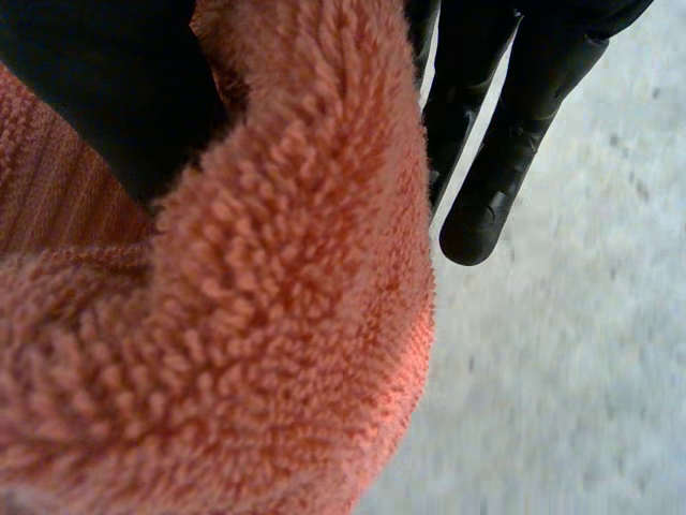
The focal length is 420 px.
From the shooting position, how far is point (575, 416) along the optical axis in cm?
42.8

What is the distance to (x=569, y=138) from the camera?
57.4cm

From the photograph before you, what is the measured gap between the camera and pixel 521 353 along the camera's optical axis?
0.451m

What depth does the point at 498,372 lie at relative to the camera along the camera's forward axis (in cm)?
44.2

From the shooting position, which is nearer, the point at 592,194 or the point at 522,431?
the point at 522,431

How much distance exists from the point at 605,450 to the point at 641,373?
96 millimetres

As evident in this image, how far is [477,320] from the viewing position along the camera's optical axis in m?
0.463

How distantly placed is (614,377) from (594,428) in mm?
62

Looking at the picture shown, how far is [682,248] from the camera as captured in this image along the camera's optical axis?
517mm

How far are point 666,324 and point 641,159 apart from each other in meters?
0.232

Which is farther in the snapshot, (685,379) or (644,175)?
(644,175)

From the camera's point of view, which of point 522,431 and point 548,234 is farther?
point 548,234

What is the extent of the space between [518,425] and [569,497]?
7.5cm

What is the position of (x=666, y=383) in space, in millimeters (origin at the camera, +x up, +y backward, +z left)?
(-139, -448, -350)

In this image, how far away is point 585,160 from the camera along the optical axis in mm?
562

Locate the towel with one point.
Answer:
(269, 323)

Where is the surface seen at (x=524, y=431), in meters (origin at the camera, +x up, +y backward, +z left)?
(-0.178, -0.419, -0.185)

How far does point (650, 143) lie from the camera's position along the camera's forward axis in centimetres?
58.1
